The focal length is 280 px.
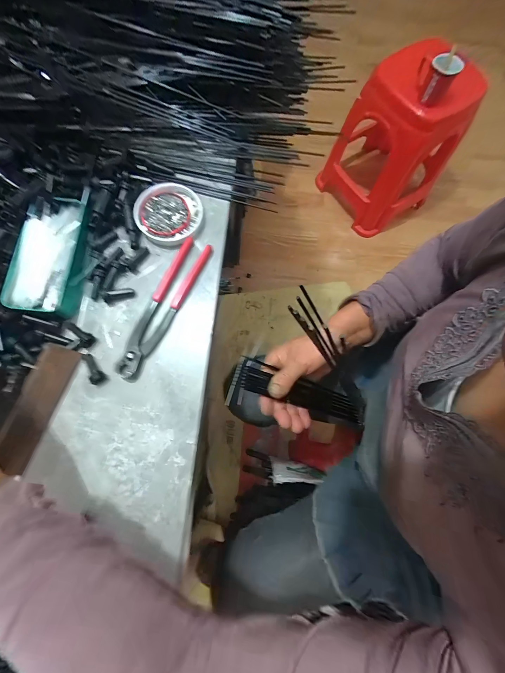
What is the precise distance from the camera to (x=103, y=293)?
350 mm

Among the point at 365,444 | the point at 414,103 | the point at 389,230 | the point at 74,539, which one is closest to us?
the point at 74,539

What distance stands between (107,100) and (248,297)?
862 mm

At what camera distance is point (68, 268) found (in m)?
0.344

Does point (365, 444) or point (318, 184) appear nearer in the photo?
point (365, 444)

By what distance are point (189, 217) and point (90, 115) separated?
203 mm

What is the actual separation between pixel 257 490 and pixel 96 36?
1.130 metres

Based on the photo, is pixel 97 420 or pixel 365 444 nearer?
pixel 97 420

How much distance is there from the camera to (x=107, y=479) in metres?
0.311

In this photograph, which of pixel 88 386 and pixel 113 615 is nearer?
pixel 113 615

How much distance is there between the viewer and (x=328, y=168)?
1.367 m

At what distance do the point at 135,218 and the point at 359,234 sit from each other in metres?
1.276

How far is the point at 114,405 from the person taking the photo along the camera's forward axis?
0.332 m

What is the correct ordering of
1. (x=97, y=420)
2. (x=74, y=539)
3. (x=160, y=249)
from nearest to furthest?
(x=74, y=539) < (x=97, y=420) < (x=160, y=249)

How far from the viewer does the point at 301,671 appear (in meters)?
0.142

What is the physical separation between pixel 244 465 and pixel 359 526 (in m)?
0.637

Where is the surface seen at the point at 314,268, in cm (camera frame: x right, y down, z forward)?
(28.9, -31.8, 130.2)

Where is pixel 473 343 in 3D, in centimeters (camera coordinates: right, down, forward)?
(17.8, 0.5, 22.6)

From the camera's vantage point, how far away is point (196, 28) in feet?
1.169

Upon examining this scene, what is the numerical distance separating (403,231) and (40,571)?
1664 millimetres

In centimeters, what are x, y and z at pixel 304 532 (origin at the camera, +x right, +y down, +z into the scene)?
(8.1, 30.5, 43.5)

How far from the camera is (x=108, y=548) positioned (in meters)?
0.210

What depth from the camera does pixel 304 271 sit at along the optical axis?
4.270 ft
